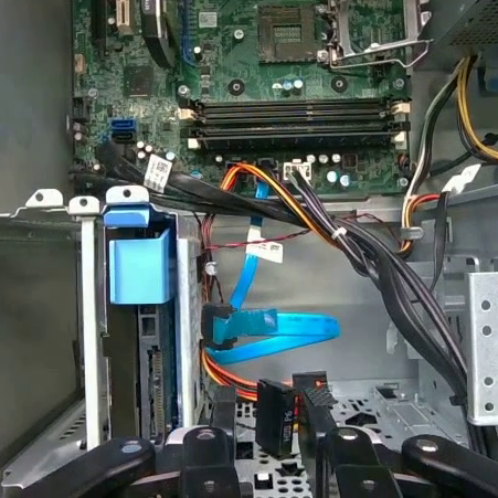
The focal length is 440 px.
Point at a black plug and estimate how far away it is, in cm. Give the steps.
Position in the image: (275, 415)
Edges: (271, 455), (276, 382)
Span in pixels = √((276 - 271)² + (455 - 382)²) = 73 px
True span ≈ 2.5 cm
Depth = focal length · true span / span in pixels = 440 · 2.5 / 73 = 15.1 cm
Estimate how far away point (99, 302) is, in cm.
18.5
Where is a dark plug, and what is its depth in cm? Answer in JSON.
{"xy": [219, 325], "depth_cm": 24.9}
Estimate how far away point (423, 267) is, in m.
0.27
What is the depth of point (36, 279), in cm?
26.7
